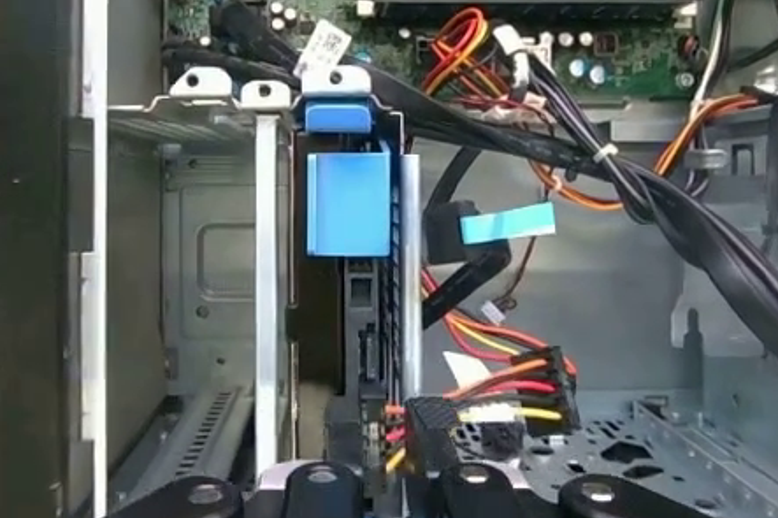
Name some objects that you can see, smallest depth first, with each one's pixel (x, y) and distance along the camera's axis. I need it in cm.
blue plastic latch: [334, 116]; 17.3 cm
blue plastic latch: [348, 194]; 17.7 cm
black cable bundle: [475, 273]; 21.1 cm
black cable bundle: [174, 53]; 27.7 cm
black cable bundle: [462, 160]; 28.8 cm

